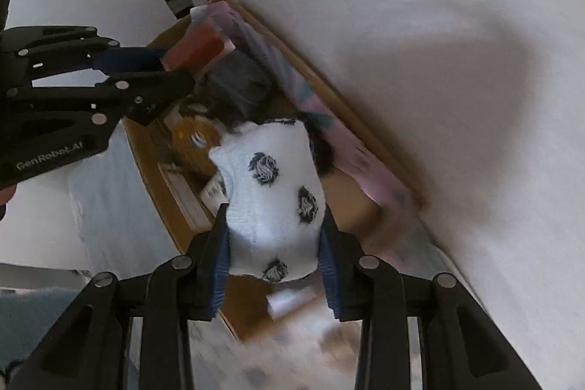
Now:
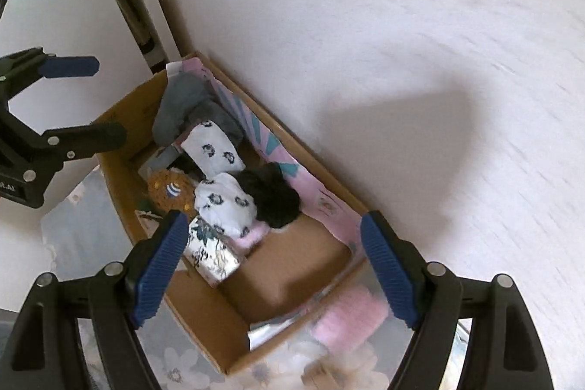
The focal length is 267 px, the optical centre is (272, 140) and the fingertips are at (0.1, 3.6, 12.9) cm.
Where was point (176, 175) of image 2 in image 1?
[202, 124]
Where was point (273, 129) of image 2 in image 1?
[306, 76]
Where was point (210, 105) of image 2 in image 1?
[238, 50]
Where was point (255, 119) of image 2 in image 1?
[287, 65]
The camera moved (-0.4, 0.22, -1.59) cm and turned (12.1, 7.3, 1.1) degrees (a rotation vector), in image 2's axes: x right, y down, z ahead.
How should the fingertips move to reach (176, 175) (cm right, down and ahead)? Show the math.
In image 1: (202, 124)
Lens distortion: too large to triangulate
Depth by eye ≈ 27.7 cm
Right of the camera ≈ -10.5 cm
Down from the camera ≈ 3.8 cm
From the fingertips = (right, down, depth) − fingertips = (-10.5, 3.8, 27.7) − (0.1, 3.6, 12.9) = (-10.6, 0.2, 14.8) cm
Between the fingers? no
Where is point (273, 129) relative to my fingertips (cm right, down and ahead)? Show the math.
In image 1: (306, 76)
Lens distortion: small
With the camera's turn undone = (306, 76) rotated by (-12.1, -7.3, -1.1) degrees = (271, 134)
Disparity in y = 134 − 129 = 5 px, too small to triangulate
Depth by eye ≈ 27.0 cm
Right of the camera = (x − centre x) × depth ÷ focal length = (273 − 272) × 27.0 ÷ 267 = 0.1 cm
Down from the camera = (y − centre y) × depth ÷ focal length = (129 − 140) × 27.0 ÷ 267 = -1.1 cm
From the fingertips = (right, down, depth) − fingertips = (0.1, -1.1, 27.0) − (0.1, 3.6, 12.9) = (0.0, -4.7, 14.1) cm
Between the fingers? no
